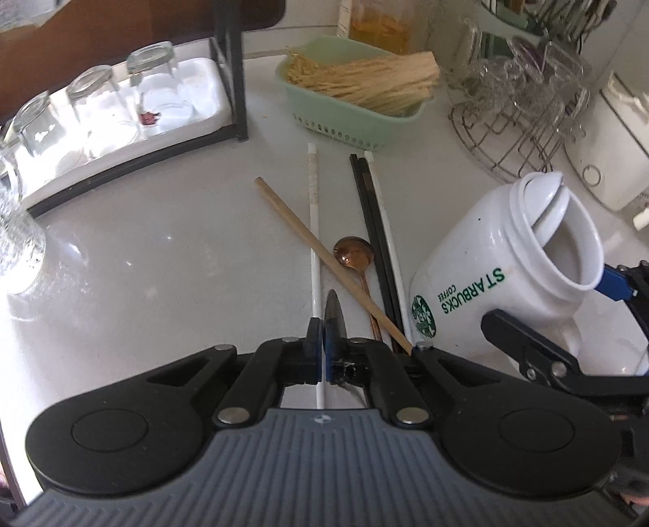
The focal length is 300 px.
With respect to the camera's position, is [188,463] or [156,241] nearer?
[188,463]

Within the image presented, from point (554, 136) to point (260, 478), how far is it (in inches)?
23.09

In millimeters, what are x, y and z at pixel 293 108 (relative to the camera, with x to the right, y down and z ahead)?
(-28, -135, 257)

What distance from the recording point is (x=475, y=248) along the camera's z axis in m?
0.136

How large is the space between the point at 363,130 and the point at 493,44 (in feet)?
0.901

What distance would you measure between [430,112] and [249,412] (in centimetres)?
37.9

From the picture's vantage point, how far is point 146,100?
0.230 metres

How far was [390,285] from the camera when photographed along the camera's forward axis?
8.77 inches

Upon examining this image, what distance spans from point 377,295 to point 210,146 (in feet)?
0.668

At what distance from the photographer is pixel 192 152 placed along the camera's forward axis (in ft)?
0.851

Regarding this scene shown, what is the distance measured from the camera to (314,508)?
3.5 centimetres

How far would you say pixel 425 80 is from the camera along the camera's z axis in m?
0.230

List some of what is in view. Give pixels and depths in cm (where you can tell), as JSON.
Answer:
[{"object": "steel spoon", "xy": [334, 314]}, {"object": "worktop", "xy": [162, 251], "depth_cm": 21.3}]

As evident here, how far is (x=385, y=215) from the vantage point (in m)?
0.250

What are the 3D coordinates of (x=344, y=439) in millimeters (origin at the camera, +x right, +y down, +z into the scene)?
(4, 37, 53)

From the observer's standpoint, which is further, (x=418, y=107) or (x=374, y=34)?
(x=374, y=34)

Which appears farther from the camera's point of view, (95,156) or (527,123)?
(527,123)

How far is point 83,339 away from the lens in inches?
6.78
